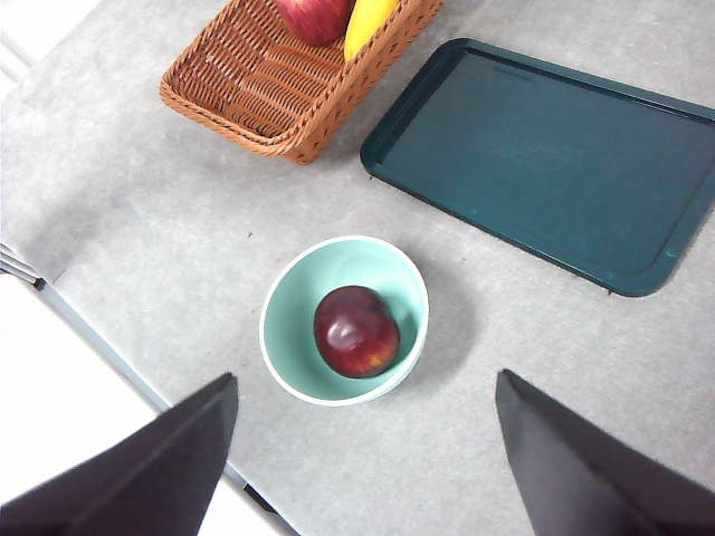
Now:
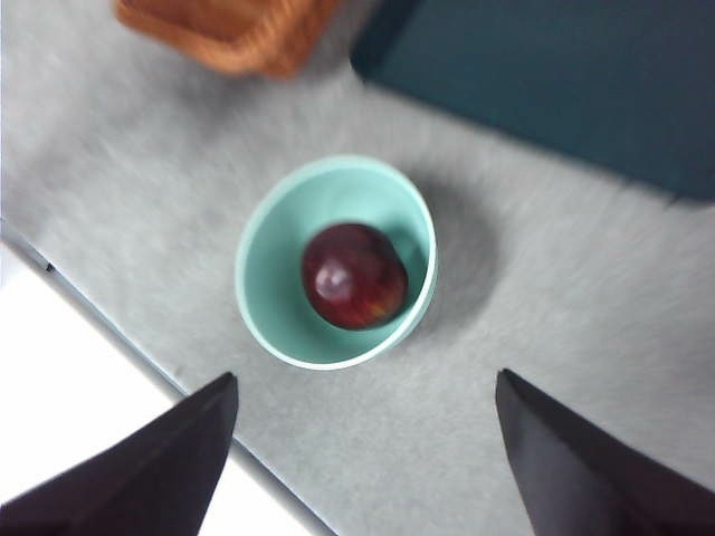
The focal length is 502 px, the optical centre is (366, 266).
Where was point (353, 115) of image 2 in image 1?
[359, 201]
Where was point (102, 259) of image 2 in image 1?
[121, 303]
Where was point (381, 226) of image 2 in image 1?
[381, 291]
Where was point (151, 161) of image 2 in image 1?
[176, 221]
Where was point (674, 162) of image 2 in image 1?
[611, 262]
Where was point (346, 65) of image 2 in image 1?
[356, 161]
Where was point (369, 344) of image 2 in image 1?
[365, 389]
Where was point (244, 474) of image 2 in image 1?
[242, 503]
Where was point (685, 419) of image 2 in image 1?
hidden
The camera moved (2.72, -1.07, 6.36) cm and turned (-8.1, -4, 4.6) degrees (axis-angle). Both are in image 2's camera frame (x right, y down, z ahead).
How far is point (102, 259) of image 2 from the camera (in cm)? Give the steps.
Same point in image 1: (121, 303)
Lens distortion: small
Without the rotation = (121, 303) rotated by (8.1, 4, -4.6) degrees = (164, 249)
Parallax in x = 164 - 102 = 62 px
Pixels from centre = 164 - 366 = -202 px
Depth = (focal length * move right - pixels from centre * move ahead) / parallax = (502 * 2.72 - (-202) * 6.36) / 62 = (1365.44 - (-1284.72)) / 62 = 2650.16 / 62 = 42.7 cm
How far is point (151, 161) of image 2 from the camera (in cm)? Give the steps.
Same point in image 1: (176, 221)
Lens distortion: small
Without the rotation = (176, 221) rotated by (8.1, 4, -4.6) degrees = (206, 164)
Parallax in x = 206 - 151 = 55 px
Pixels from centre = 206 - 366 = -160 px
Depth = (focal length * move right - pixels from centre * move ahead) / parallax = (502 * 2.72 - (-160) * 6.36) / 55 = (1365.44 - (-1017.6)) / 55 = 2383.04 / 55 = 43.3 cm
